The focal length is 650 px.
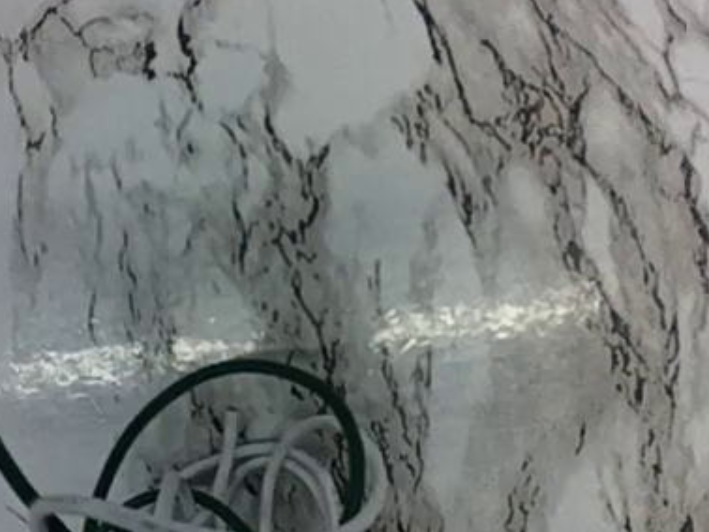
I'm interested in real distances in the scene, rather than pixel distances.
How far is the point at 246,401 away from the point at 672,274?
7.5 centimetres

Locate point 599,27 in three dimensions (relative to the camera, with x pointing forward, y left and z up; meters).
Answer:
(0.107, -0.045, 0.043)

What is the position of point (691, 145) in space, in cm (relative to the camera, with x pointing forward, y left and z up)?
(10.6, -6.2, 2.2)

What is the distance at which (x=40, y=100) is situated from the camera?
99 mm

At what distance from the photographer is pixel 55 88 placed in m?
0.10

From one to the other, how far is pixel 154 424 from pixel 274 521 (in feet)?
0.08

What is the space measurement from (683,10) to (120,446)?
12.9 centimetres

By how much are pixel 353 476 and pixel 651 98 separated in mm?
83

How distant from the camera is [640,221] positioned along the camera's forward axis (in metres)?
0.10

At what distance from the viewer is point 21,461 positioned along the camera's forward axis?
0.09 m

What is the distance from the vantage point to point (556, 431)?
0.10 meters

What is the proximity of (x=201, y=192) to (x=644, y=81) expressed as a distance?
80mm

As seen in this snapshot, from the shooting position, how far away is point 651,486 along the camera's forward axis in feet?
0.33

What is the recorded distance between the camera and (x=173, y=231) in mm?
99

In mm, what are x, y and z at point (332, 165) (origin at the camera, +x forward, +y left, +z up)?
(101, 3, 16)

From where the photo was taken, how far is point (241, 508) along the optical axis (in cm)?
9.5

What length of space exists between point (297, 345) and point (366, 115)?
38mm

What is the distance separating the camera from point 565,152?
104 mm
